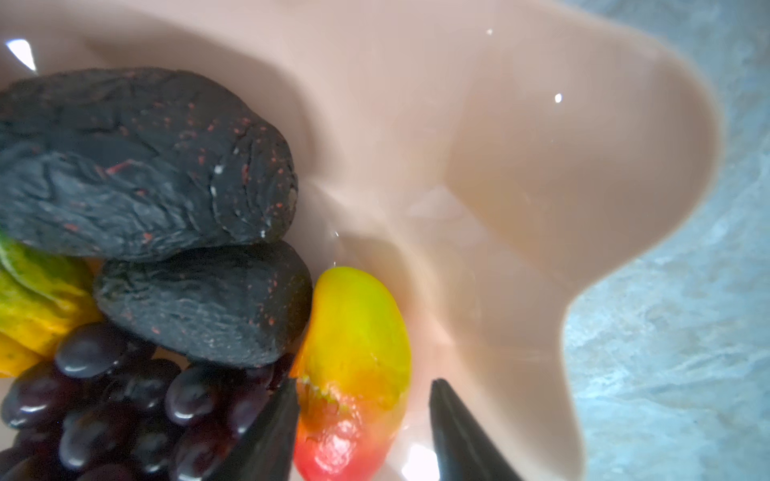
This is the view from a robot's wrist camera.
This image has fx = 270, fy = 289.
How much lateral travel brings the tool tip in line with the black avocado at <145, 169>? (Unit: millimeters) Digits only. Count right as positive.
-52
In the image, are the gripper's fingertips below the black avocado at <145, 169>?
yes
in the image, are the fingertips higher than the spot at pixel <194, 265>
no
